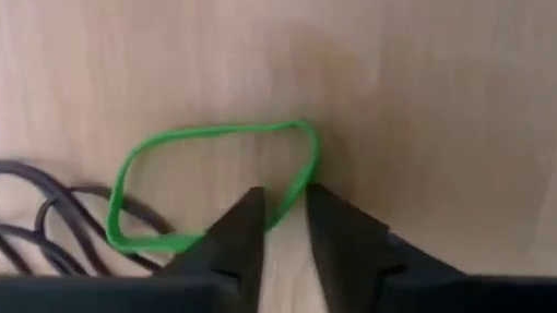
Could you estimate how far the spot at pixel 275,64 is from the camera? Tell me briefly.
I'd estimate 3.7 inches.
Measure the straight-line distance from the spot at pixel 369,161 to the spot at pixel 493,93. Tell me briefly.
~1.3 inches
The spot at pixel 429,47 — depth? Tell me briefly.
Roughly 3.5 inches.
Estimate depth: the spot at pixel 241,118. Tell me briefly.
Close to 3.9 inches.
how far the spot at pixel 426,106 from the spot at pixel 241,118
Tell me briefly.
About 1.9 inches, straight-line.
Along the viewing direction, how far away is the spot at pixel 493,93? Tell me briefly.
It's roughly 3.5 inches from the lens.
